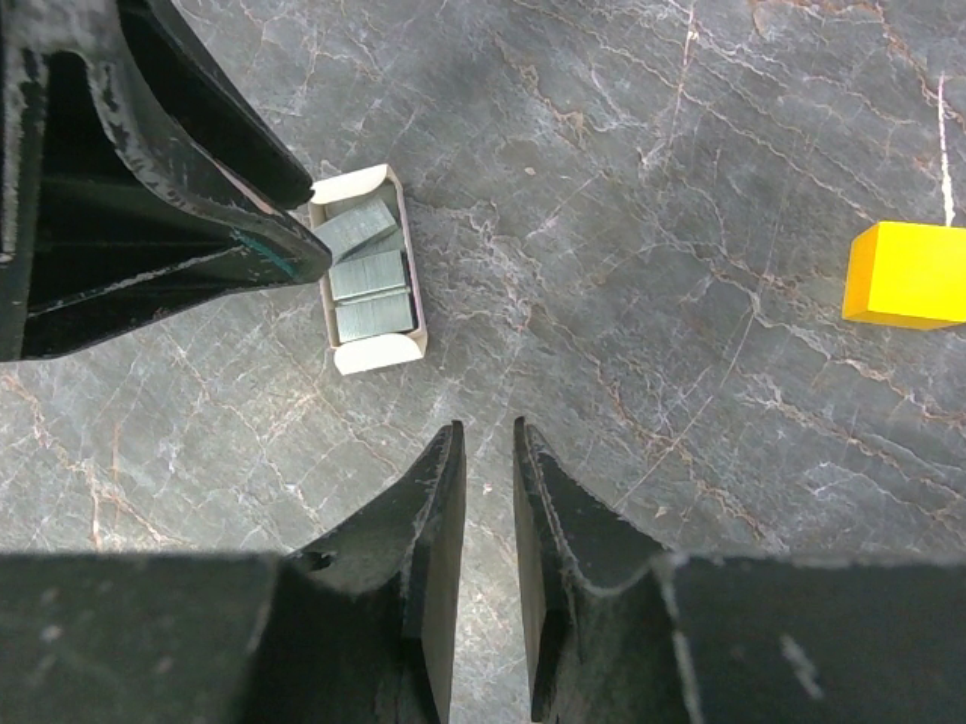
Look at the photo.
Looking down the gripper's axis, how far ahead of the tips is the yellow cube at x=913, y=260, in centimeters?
5.1 cm or so.
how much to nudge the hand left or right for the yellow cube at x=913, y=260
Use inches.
Close to 4.5 in right.
